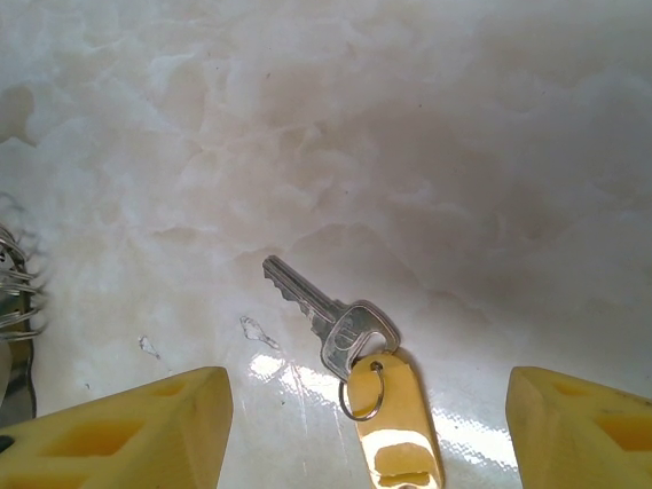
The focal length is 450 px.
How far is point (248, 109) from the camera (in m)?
0.15
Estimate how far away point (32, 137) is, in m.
0.20
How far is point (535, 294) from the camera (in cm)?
12.2
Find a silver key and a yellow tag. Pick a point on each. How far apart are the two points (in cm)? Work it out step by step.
Silver key: pixel (342, 325), depth ≈ 14.3 cm
Yellow tag: pixel (398, 438), depth ≈ 13.3 cm
Offset in the image plane ≈ 3.6 cm
Depth offset = 14.3 − 13.3 = 1.0 cm
Distance = √(offset in the image plane² + depth offset²) = √(3.6² + 1.0²) = 3.7 cm
